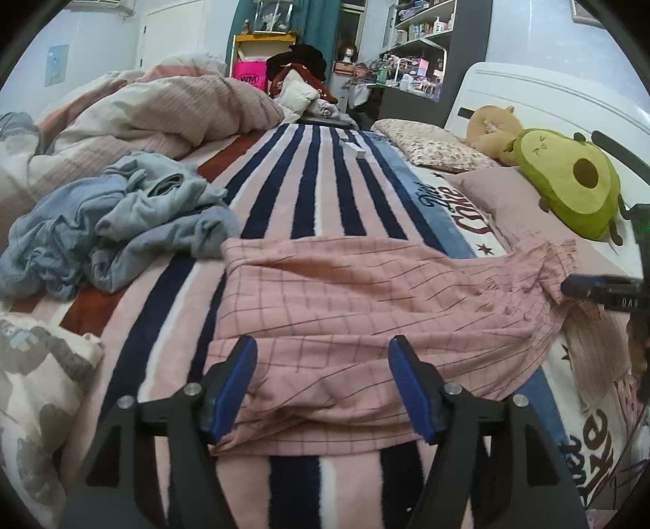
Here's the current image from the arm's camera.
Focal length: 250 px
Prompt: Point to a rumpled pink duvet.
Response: 170,118

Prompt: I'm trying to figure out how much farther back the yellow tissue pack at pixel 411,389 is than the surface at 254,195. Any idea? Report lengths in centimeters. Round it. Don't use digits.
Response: not in this picture

